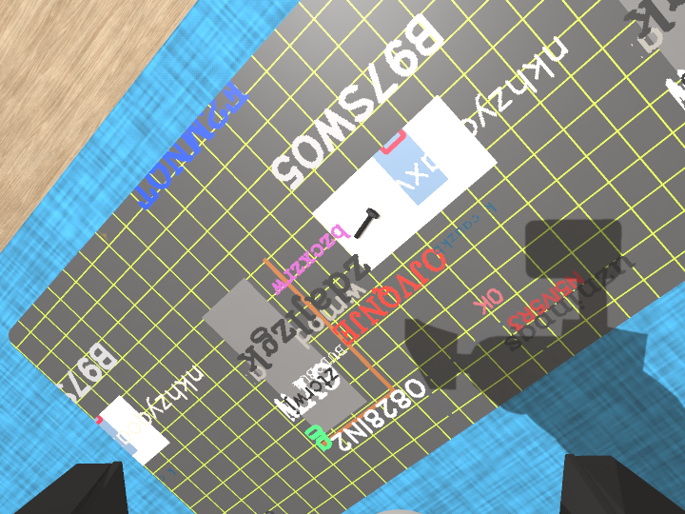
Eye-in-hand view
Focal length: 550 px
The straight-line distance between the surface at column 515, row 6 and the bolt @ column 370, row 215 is 0.160 m.
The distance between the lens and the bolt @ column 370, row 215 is 0.385 m.
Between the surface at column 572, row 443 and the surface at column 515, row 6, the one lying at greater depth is the surface at column 572, row 443.
